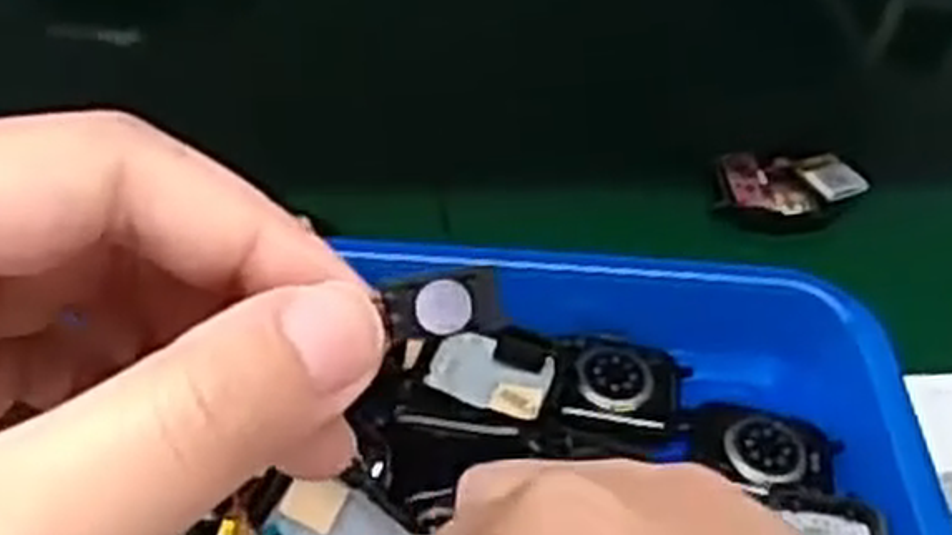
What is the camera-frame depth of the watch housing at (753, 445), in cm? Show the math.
Edge pixels: (687, 439), (834, 468)
Actual span across the line of sight ~ 4.4 cm
Apparent span = sqrt((834 - 687)**2 + (468 - 439)**2) = 150 px
Focal length ~ 1320 px
Depth = focal length * actual span / apparent span = 1320 * 4.4 / 150 = 38.7 cm
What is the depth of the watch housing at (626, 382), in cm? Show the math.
Edge pixels: (553, 387), (682, 387)
Actual span across the line of sight ~ 3.9 cm
Apparent span = 682 - 553 = 129 px
Depth = focal length * actual span / apparent span = 1320 * 3.9 / 129 = 39.9 cm
